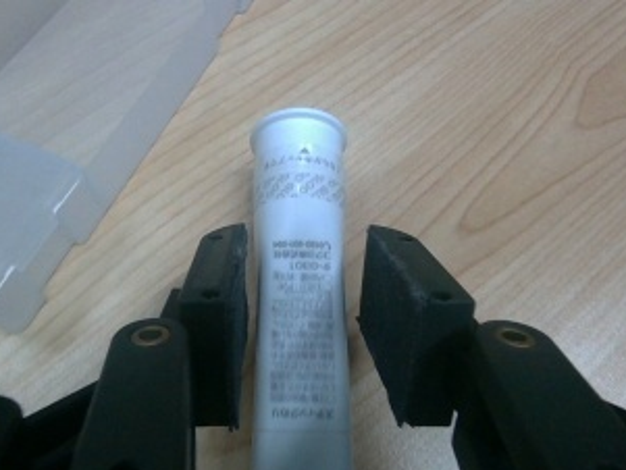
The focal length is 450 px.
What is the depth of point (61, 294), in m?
0.124
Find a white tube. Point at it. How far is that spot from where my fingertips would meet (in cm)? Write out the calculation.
Where the fingertips would meet: at (302, 279), depth ≈ 11.4 cm
White tube: at (300, 312), depth ≈ 9.1 cm
Forward = object depth - fingertip depth = 9.1 - 11.4 = -2.3 cm
Right of the fingertips ≈ -0.2 cm
Down from the fingertips ≈ 0.5 cm
Straight-line distance = √(forward² + right² + down²) = √((-2.3)² + (-0.2)² + 0.5²) = 2.4 cm
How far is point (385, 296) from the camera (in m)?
0.085
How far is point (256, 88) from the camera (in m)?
0.156
